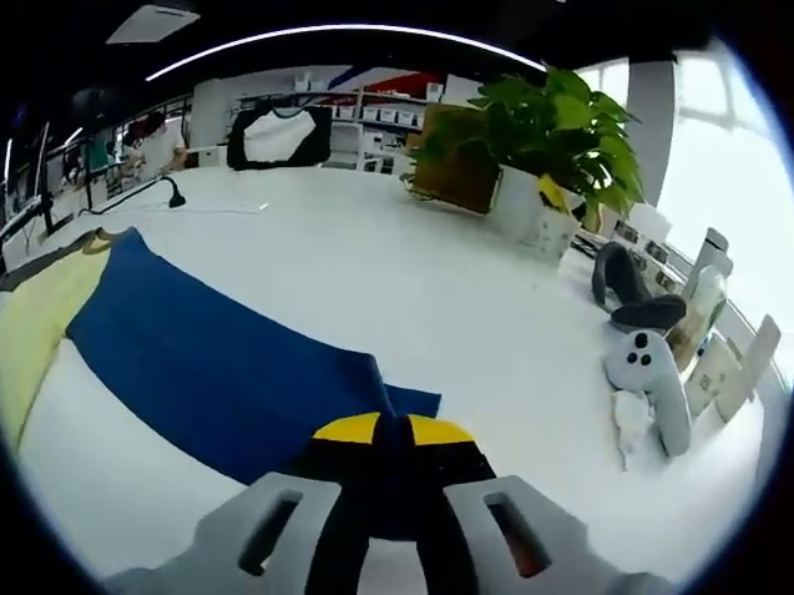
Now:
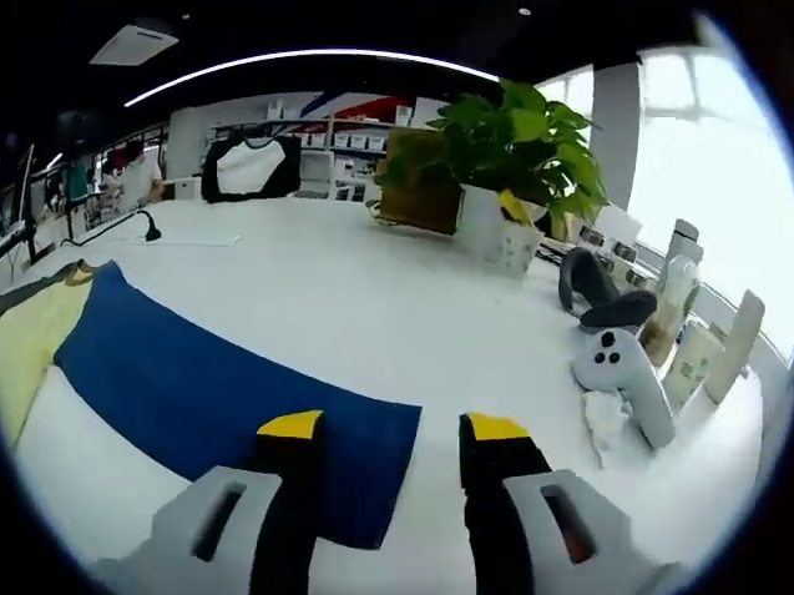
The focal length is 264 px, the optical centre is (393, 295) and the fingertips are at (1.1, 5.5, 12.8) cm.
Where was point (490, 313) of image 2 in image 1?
[528, 299]
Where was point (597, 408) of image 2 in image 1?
[626, 408]
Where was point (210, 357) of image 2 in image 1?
[233, 328]
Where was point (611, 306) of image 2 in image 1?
[639, 307]
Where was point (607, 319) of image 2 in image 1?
[635, 320]
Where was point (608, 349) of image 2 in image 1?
[641, 351]
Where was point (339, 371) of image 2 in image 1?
[372, 342]
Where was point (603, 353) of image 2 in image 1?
[636, 354]
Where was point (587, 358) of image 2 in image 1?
[620, 357]
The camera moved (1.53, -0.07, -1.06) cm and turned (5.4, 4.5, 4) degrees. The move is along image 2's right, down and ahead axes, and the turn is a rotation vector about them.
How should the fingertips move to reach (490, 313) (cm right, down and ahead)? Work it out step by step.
In image 1: (528, 299)
Lens distortion: too large to triangulate
Depth ≈ 27.8 cm
Right of the camera ≈ 10.7 cm
Down from the camera ≈ 2.0 cm
From the fingertips = (right, down, depth) − fingertips = (10.7, 2.0, 27.8) − (1.1, 5.5, 12.8) = (9.6, -3.5, 15.0) cm
Is that point where the fingertips would close? no
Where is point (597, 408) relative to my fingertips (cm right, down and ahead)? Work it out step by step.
In image 1: (626, 408)
Lens distortion: too large to triangulate
Depth ≈ 13.9 cm
Right of the camera ≈ 15.3 cm
Down from the camera ≈ 8.4 cm
From the fingertips = (right, down, depth) − fingertips = (15.3, 8.4, 13.9) − (1.1, 5.5, 12.8) = (14.2, 2.9, 1.1) cm
Is that point where the fingertips would close? no
